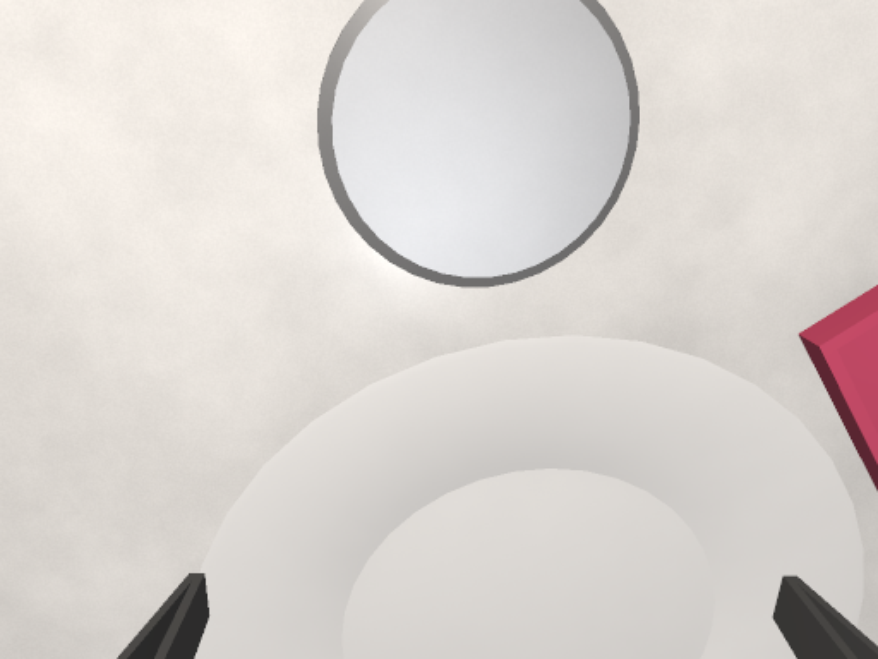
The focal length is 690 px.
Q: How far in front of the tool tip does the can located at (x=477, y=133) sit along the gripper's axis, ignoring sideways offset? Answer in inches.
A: I'd say 3.3 inches.
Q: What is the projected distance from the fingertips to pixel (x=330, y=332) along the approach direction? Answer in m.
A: Around 0.116 metres forward.
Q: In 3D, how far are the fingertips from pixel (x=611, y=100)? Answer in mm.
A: I estimate 124 millimetres.
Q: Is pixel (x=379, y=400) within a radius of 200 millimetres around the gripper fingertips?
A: yes
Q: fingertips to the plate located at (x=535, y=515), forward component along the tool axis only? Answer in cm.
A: 11.6 centimetres along the approach axis.
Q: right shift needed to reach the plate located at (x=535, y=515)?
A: yes
